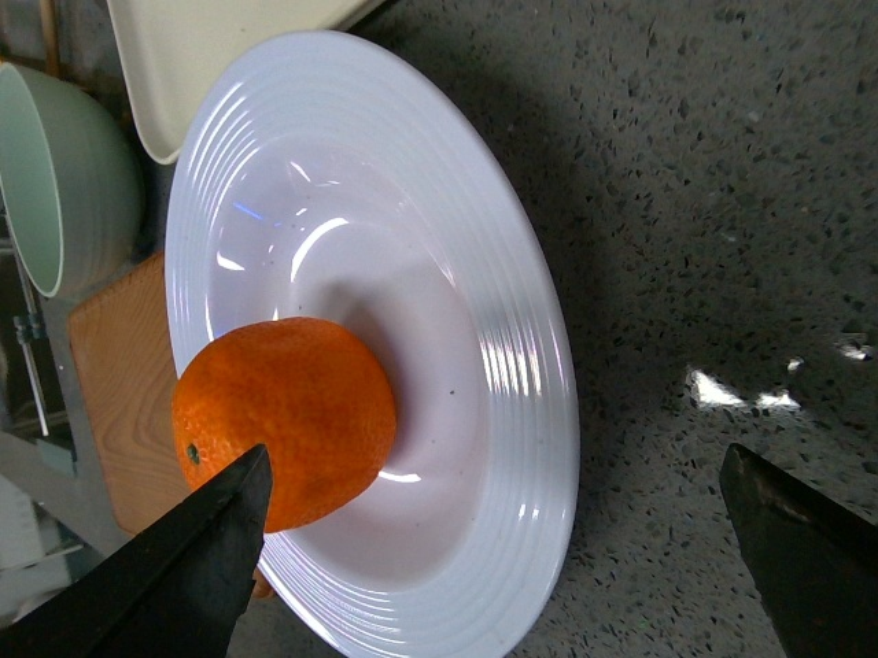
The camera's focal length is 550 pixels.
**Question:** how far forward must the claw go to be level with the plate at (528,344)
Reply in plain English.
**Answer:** Counting only the direction the gripper points, the plate at (528,344) is ahead of the jaw tips by 34 mm.

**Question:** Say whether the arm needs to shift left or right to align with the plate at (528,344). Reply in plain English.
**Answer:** To grasp the plate at (528,344), the jaws have to slide right.

